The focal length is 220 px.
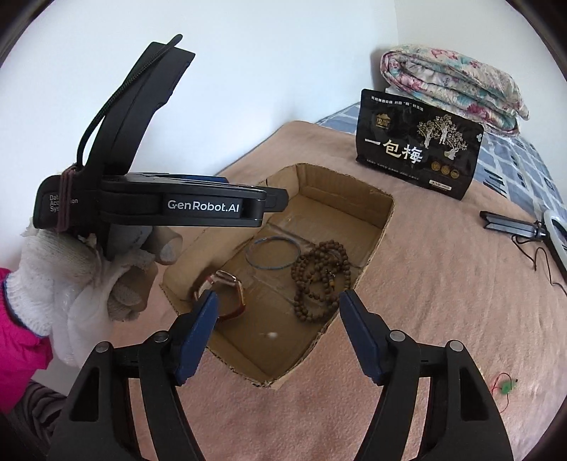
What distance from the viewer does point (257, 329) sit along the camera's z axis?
0.219m

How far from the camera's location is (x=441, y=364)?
0.055 m

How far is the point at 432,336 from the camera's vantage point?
0.585 feet

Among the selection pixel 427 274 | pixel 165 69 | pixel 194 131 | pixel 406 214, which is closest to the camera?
pixel 165 69

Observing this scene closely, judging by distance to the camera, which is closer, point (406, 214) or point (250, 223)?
point (250, 223)

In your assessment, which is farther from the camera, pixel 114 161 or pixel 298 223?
pixel 298 223

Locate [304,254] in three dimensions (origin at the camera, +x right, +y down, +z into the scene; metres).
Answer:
(0.032, 0.023, 0.271)

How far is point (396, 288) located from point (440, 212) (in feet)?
0.568

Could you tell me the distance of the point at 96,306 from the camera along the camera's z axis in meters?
0.097

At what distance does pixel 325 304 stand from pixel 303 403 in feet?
0.358

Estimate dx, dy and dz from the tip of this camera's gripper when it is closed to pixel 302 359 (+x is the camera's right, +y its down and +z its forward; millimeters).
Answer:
(16, 55, 15)

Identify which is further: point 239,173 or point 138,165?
point 239,173

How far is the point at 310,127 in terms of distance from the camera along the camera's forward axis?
1.678ft

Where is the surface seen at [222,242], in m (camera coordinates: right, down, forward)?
(-0.072, 0.008, 0.272)

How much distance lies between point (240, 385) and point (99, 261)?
0.586 feet

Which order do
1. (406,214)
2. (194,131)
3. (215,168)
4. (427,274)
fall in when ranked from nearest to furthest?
1. (427,274)
2. (406,214)
3. (194,131)
4. (215,168)

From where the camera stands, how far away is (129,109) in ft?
0.231

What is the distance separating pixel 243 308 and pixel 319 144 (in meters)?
0.394

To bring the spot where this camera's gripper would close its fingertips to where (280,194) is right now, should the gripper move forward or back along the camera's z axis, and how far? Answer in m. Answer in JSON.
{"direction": "forward", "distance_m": 0.036}

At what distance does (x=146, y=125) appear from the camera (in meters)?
0.081

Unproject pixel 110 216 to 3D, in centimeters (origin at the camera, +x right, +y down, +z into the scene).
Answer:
(-7.2, -0.8, 7.3)

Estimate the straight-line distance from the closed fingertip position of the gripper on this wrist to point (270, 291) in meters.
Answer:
0.122

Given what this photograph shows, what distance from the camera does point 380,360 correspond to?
63 mm

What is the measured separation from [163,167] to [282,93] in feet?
1.147

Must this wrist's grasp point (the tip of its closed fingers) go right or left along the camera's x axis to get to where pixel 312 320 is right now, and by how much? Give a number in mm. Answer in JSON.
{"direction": "right", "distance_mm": 34}

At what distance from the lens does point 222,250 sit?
27.4cm

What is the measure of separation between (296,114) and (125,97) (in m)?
0.571
